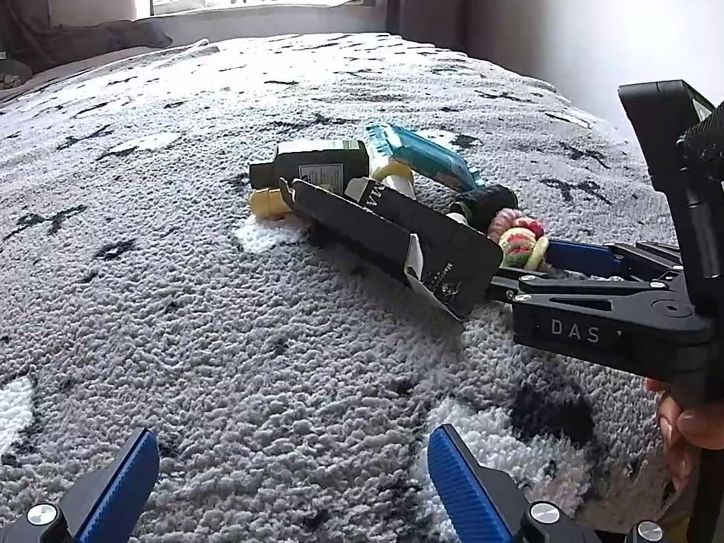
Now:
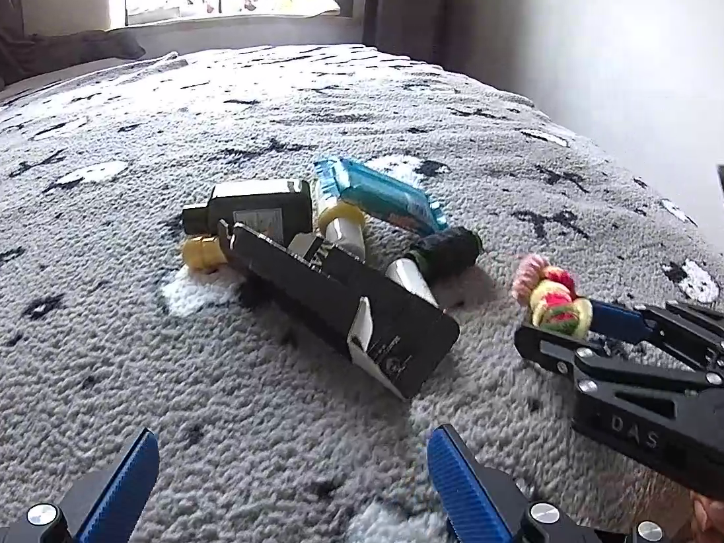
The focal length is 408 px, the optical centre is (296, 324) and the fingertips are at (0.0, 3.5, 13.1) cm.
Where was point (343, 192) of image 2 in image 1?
[396, 151]
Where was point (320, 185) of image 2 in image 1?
[374, 145]
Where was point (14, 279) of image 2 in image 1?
[80, 230]
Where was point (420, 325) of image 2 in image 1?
[474, 252]
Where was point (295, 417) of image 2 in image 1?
[370, 331]
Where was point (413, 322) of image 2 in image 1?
[468, 250]
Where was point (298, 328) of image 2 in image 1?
[364, 264]
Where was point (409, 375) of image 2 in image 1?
[462, 297]
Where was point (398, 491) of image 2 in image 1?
[467, 388]
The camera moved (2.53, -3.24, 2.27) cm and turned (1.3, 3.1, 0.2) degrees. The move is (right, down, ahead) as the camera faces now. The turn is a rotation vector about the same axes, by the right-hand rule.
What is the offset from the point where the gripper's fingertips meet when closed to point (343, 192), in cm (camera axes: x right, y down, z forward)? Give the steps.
Same point in image 1: (396, 151)
Lens distortion: too large to triangulate
Estimated depth ≈ 24.0 cm
Right of the camera ≈ 2.9 cm
Down from the camera ≈ -8.1 cm
Offset = (right, down, depth) − fingertips = (2.9, -8.1, 24.0) − (0.0, 3.5, 13.1) = (2.9, -11.6, 10.9) cm
Is that point where the fingertips would close? no
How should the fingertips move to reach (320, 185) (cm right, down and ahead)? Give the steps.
Same point in image 1: (374, 145)
Lens distortion: too large to triangulate
Estimated depth ≈ 25.0 cm
Right of the camera ≈ 1.5 cm
Down from the camera ≈ -8.9 cm
Offset = (right, down, depth) − fingertips = (1.5, -8.9, 25.0) − (0.0, 3.5, 13.1) = (1.5, -12.4, 11.9) cm
Is that point where the fingertips would close? no
